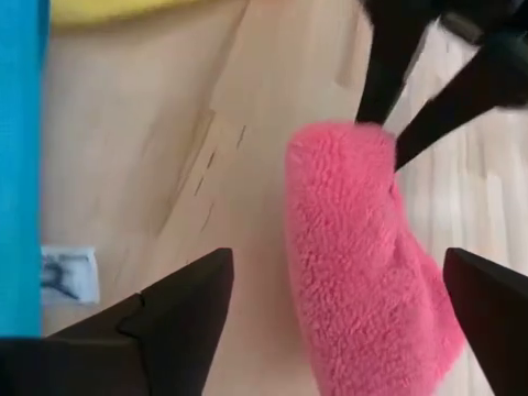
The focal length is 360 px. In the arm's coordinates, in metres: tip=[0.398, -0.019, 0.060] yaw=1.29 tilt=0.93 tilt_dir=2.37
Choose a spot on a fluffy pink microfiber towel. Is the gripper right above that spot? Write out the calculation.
Fluffy pink microfiber towel: pixel (381, 329)
Spot straight below the gripper: (327, 267)
Offset right in the picture ~ 0.023 m
Offset up in the picture ~ -0.018 m
Picture right, in the arm's axes = (cos(yaw), sin(yaw)) = (cos(1.29), sin(1.29)) = (0.277, 0.961)
Picture up, in the arm's axes = (-sin(yaw), cos(yaw)) = (-0.961, 0.277)
Move = offset right * picture right + offset up * picture up = 0.023 * (0.277, 0.961) + (-0.018) * (-0.961, 0.277) = (0.024, 0.017) m
Goal = tip + move = (0.398, -0.019) + (0.024, 0.017) = (0.422, -0.002) m
Length of the move = sqrt(0.024**2 + 0.017**2) = 0.029 m
Lined up (within 0.02 m)? 0.029 >= 0.02, so no
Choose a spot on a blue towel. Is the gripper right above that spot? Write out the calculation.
Blue towel: pixel (3, 23)
Spot straight below the gripper: (327, 267)
Offset right in the picture ~ -0.111 m
Offset up in the picture ~ 0.077 m
Picture right, in the arm's axes = (cos(yaw), sin(yaw)) = (cos(1.29), sin(1.29)) = (0.277, 0.961)
Picture up, in the arm's axes = (-sin(yaw), cos(yaw)) = (-0.961, 0.277)
Move = offset right * picture right + offset up * picture up = -0.111 * (0.277, 0.961) + 0.077 * (-0.961, 0.277) = (-0.105, -0.085) m
Goal = tip + move = (0.398, -0.019) + (-0.105, -0.085) = (0.293, -0.104) m
Length of the move = sqrt((-0.105)**2 + (-0.085)**2) = 0.135 m
Lined up (within 0.02 m)? 0.135 >= 0.02, so no
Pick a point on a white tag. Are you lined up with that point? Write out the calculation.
White tag: pixel (69, 270)
Spot straight below the gripper: (327, 267)
Offset right in the picture ~ -0.072 m
Offset up in the picture ~ 0.000 m
Picture right, in the arm's axes = (cos(yaw), sin(yaw)) = (cos(1.29), sin(1.29)) = (0.277, 0.961)
Picture up, in the arm's axes = (-sin(yaw), cos(yaw)) = (-0.961, 0.277)
Move = offset right * picture right + offset up * picture up = -0.072 * (0.277, 0.961) + 0.000 * (-0.961, 0.277) = (-0.020, -0.069) m
Goal = tip + move = (0.398, -0.019) + (-0.020, -0.069) = (0.378, -0.088) m
Length of the move = sqrt((-0.020)**2 + (-0.069)**2) = 0.072 m
Lined up (within 0.02 m)? 0.072 >= 0.02, so no
